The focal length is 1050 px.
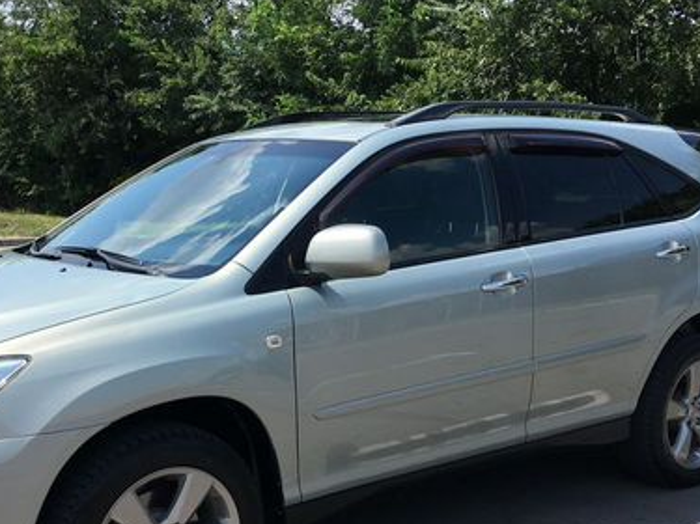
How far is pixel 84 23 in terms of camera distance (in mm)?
26726

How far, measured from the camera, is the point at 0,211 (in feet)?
91.3

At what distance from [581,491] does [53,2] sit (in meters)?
24.9

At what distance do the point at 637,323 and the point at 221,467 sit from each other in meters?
2.22

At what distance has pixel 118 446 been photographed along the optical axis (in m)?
3.17

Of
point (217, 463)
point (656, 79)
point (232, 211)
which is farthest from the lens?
point (656, 79)

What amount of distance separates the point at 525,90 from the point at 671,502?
1546 centimetres

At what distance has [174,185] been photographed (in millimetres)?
4463

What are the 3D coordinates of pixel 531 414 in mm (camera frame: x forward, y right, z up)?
(4382, 751, -638)

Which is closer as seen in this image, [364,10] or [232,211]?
[232,211]

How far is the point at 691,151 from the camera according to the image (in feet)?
17.9

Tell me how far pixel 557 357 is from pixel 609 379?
16.3 inches

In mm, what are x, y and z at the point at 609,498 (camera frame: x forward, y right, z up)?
(5008, 1231, -1128)

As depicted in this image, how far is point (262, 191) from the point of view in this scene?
405 centimetres

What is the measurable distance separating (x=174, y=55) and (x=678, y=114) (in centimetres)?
1186

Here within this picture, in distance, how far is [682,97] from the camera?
68.2 ft

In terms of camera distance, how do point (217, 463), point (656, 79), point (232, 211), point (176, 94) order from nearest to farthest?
point (217, 463) < point (232, 211) < point (656, 79) < point (176, 94)

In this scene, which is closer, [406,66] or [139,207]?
[139,207]

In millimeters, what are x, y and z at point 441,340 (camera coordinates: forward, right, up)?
(3972, 343, -297)

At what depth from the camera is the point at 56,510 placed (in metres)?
3.07

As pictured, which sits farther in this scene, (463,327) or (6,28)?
(6,28)

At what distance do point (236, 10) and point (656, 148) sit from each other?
74.7ft

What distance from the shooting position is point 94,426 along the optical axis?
3.10 m
